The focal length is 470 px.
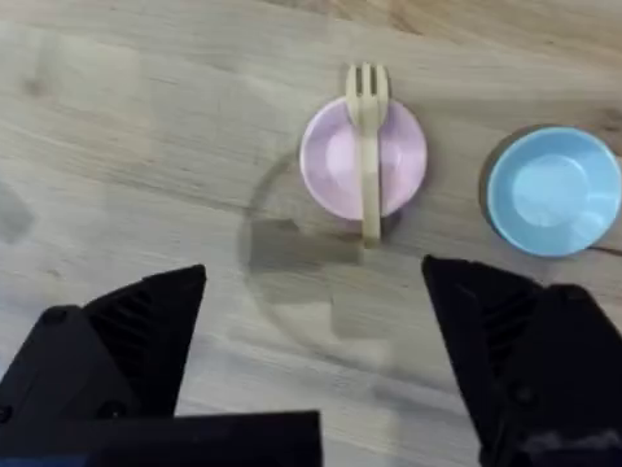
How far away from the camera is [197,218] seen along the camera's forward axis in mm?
326

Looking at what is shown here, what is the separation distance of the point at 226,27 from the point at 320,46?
2.44 inches

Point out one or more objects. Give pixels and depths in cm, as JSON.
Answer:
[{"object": "light blue plate", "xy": [553, 191], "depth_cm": 29.3}, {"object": "pink plate", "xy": [334, 164], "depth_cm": 30.4}, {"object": "fork", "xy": [368, 147], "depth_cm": 29.7}]

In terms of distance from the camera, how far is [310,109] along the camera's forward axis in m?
0.30

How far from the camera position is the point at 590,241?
291 millimetres

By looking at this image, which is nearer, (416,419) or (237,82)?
(237,82)

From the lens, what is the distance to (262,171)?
315 mm

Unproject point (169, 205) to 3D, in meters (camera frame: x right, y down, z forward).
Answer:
(-0.098, -0.019, 0.326)

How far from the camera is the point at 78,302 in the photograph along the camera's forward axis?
0.35 m

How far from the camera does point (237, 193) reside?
0.32 metres

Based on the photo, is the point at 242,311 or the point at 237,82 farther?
the point at 242,311

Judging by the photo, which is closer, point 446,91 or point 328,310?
point 446,91

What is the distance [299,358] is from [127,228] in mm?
152

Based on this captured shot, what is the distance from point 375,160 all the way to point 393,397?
16.7cm

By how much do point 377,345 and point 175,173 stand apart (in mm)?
182

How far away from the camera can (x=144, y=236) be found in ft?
1.09

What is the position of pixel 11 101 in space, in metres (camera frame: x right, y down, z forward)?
(-0.207, -0.091, 0.324)

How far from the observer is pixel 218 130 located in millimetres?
313
